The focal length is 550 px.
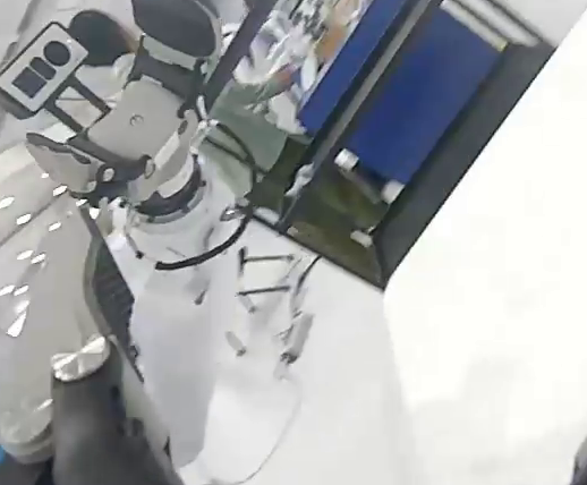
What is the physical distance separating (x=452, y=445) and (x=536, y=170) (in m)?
0.32

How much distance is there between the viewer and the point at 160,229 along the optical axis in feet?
1.43

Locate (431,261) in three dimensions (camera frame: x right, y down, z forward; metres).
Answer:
(0.187, 0.027, 0.731)

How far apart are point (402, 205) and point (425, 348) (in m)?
1.09

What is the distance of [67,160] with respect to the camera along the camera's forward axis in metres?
0.34

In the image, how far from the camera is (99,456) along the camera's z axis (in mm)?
79

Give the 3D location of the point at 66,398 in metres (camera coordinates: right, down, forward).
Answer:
(-0.034, 0.024, 0.088)

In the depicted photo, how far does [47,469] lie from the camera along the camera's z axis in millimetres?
90

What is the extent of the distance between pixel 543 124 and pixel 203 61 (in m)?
0.47

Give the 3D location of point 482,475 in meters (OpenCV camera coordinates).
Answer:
(0.159, 0.196, 0.463)

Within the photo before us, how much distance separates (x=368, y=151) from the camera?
1.68 metres

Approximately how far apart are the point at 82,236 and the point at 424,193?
155.1 centimetres

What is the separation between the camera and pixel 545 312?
1.592 ft

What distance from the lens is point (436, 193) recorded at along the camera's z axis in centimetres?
152.8

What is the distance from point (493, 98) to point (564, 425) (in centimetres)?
124.5

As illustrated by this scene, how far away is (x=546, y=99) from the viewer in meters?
0.67

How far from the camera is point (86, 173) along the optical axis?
338 millimetres

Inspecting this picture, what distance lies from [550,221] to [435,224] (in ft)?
0.78
